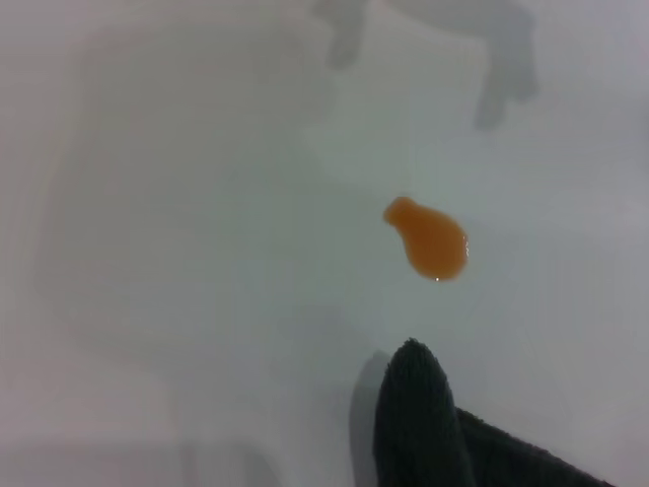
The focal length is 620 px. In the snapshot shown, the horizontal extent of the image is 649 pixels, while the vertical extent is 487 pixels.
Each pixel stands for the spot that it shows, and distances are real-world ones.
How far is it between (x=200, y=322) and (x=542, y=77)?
19.5 cm

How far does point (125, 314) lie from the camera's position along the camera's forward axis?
216 mm

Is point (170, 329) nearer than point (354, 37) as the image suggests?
Yes

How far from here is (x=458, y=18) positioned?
11.79 inches

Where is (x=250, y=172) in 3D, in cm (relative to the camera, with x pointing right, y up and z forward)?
(-2.7, 2.9, 24.7)

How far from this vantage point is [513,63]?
292 millimetres

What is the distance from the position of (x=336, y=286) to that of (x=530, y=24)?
0.568ft

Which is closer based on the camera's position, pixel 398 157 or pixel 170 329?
pixel 170 329

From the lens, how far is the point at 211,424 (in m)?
0.20

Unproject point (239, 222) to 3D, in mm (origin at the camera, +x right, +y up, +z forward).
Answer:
(-30, 9, 237)

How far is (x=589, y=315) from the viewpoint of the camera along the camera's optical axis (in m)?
0.24

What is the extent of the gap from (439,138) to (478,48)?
5.8 cm

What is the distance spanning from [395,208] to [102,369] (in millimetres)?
125

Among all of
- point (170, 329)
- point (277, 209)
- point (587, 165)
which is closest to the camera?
point (170, 329)

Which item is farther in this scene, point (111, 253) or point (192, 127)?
point (192, 127)

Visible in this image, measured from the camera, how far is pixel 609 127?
0.932 feet

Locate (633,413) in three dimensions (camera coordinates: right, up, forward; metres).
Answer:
(0.115, -0.061, 0.228)

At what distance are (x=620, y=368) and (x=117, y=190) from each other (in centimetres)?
20.1

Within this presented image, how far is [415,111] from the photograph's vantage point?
27.2 cm

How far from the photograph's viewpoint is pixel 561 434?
0.22 metres

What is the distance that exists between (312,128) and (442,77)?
68 mm

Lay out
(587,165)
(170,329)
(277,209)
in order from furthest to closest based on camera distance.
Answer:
(587,165), (277,209), (170,329)

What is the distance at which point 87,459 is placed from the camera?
7.69 inches
